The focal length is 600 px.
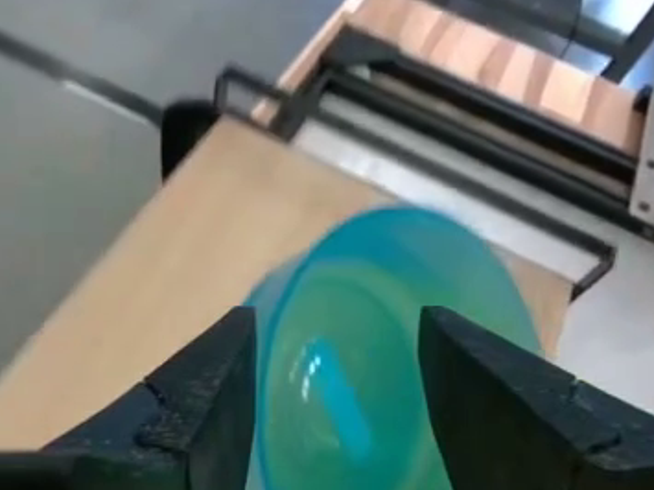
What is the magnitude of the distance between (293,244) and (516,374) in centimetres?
20.6

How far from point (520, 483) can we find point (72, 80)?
1.76 meters

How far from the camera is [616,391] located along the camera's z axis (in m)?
0.45

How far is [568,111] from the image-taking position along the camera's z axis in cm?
59.3

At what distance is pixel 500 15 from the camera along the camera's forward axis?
73.94 inches

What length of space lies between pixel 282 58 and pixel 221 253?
164.1cm

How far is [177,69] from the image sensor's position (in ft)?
5.56

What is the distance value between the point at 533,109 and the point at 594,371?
250mm

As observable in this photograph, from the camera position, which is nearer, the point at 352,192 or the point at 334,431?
the point at 334,431

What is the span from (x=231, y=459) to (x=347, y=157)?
0.46m

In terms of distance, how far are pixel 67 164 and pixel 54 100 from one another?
0.23 meters

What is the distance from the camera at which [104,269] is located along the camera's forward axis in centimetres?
25.3

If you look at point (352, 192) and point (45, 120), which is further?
point (45, 120)

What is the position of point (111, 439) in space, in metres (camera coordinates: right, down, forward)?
(-0.022, 0.020, 0.060)

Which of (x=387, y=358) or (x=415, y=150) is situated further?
(x=415, y=150)

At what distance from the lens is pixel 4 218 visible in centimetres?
132.7

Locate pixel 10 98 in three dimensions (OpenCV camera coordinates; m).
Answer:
(-0.844, -0.390, 1.517)

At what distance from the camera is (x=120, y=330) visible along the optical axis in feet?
0.79

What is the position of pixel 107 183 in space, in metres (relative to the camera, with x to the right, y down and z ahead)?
(-0.541, -0.152, 1.431)

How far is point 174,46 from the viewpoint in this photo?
1741 millimetres

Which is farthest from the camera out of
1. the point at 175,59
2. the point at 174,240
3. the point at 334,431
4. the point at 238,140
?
the point at 175,59

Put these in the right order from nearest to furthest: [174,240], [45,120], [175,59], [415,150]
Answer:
1. [174,240]
2. [415,150]
3. [45,120]
4. [175,59]

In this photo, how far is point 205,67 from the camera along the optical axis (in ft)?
5.65
